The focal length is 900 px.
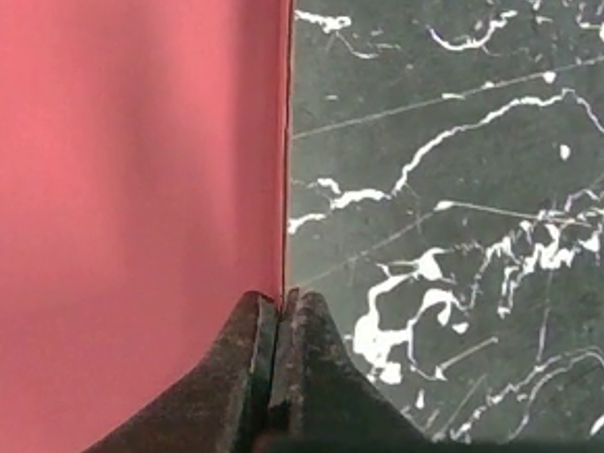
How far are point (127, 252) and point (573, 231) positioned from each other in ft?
0.643

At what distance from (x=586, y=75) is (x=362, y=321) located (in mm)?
128

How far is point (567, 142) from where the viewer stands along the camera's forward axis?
0.311 metres

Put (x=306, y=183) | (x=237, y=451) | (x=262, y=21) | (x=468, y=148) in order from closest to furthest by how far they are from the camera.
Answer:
(x=237, y=451) → (x=262, y=21) → (x=306, y=183) → (x=468, y=148)

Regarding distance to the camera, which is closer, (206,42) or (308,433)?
(308,433)

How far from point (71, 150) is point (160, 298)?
0.110ft

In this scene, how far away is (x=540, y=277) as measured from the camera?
1.002ft

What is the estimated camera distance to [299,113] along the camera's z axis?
243 millimetres

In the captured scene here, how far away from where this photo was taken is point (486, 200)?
11.33 inches

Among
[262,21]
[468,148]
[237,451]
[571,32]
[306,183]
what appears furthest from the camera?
[571,32]

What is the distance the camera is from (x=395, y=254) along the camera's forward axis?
10.49 inches

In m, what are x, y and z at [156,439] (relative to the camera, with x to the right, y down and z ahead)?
(-0.013, 0.020, 0.084)

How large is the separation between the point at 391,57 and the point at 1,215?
127mm

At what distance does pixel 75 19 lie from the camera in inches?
6.74

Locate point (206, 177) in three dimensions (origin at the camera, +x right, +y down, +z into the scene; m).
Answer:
(-0.017, -0.009, 0.162)

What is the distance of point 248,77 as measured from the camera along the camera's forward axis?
0.160m

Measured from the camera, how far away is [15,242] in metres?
0.177

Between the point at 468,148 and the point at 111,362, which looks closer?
the point at 111,362

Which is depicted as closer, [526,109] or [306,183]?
[306,183]

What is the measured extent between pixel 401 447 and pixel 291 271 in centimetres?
21.0

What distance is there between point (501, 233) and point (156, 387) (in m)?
0.160

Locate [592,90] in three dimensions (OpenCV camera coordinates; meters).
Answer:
(0.104, -0.049, 0.318)

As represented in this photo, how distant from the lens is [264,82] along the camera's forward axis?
0.522 feet
